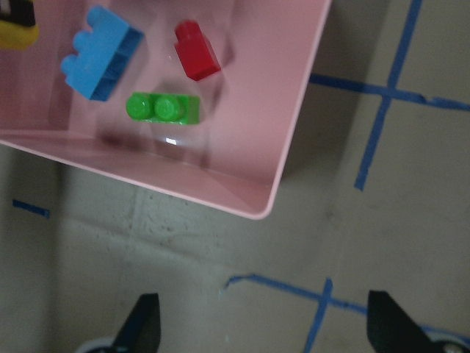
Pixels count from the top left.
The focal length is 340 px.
> What's the approach distance from the fingertips to the blue block near (93, 71)? Tell me briefly.
Around 9.3 inches forward.
> Tell me whether the blue block near (93, 71) is left or right of the end effector. Tell me briefly.
Left!
